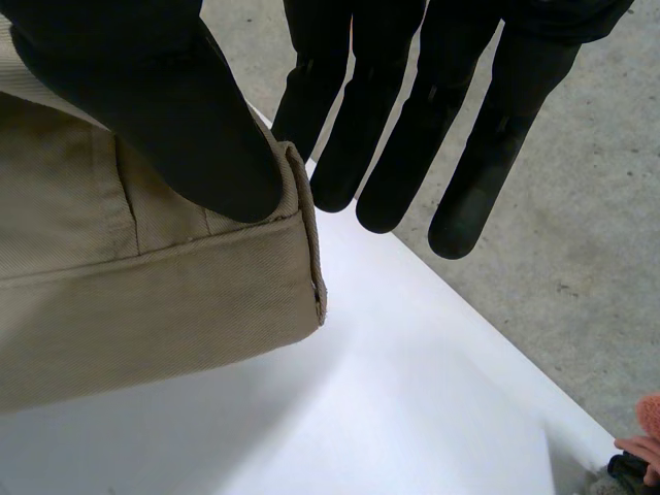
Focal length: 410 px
Is it point (506, 458) or point (600, 257) that's farther from the camera?
Answer: Point (600, 257)
Point (571, 170) is it farther from camera than point (66, 430)?
Answer: Yes
Say how far point (190, 409) is from point (626, 394). A rough figure will do.
Answer: 60 centimetres
From the camera, how far is point (576, 220)? A rough figure will do.
Answer: 53 centimetres
Compute the depth of point (190, 409) in camera coordinates. A rough figure will do.
Answer: 19 centimetres
Let me know the depth of point (626, 394). A rough figure will do.
Answer: 54 centimetres
Roughly how far is point (600, 257) from point (576, 220) in the actual scene? A rough figure will do.
Answer: 6 centimetres
